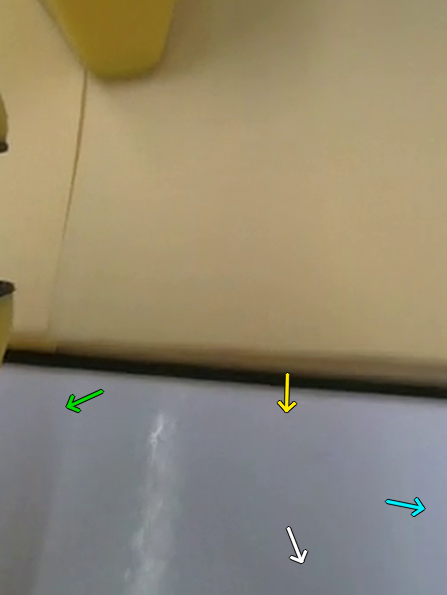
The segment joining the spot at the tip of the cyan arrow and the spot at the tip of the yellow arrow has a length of 2.7 cm.
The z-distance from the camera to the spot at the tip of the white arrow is 11.3 cm.
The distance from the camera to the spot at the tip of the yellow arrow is 12.6 cm.
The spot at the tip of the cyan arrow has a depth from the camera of 11.8 cm.
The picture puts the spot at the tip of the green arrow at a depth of 12.4 cm.
